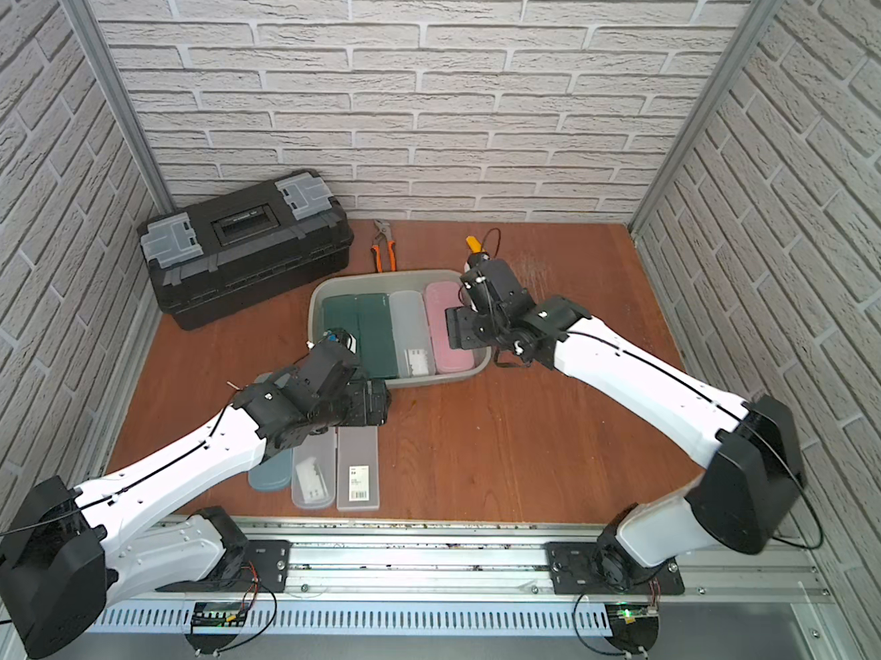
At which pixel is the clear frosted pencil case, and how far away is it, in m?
(411, 346), 0.995 m
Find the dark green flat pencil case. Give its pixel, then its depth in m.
(376, 348), 0.979 m
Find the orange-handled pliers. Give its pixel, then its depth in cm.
(383, 237), 119.9 cm
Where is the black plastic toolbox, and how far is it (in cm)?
(213, 263), 93.0 cm
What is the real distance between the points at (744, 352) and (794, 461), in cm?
52.8
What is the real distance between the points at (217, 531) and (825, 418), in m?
0.91
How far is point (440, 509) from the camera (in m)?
0.82
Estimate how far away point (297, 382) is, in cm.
62.4
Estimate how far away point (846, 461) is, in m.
0.70
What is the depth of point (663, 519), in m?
0.56
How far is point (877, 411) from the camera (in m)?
0.66
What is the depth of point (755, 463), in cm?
42.1
